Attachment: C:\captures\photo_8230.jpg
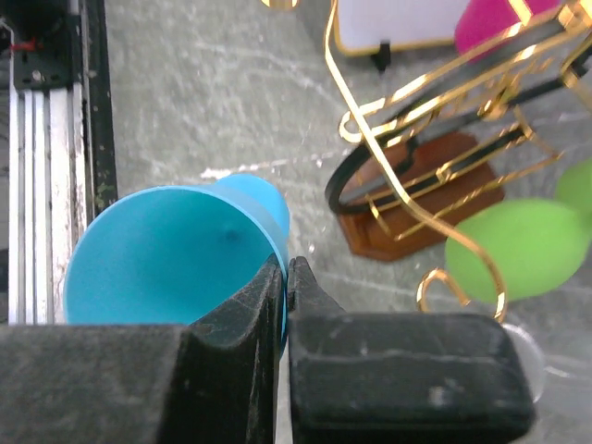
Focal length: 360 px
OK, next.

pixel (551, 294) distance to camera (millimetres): 445
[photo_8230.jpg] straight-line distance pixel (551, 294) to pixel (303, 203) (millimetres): 327
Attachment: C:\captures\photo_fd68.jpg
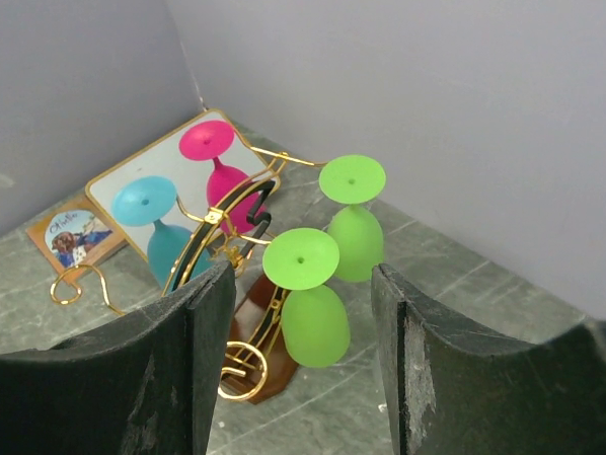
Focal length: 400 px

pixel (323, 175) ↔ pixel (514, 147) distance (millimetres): 272
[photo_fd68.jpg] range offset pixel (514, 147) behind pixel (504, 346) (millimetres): 452
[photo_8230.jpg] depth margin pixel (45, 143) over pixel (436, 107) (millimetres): 257
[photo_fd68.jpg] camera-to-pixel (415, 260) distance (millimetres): 697
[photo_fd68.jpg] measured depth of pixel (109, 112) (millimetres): 904
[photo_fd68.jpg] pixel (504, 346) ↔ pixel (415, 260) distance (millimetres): 651
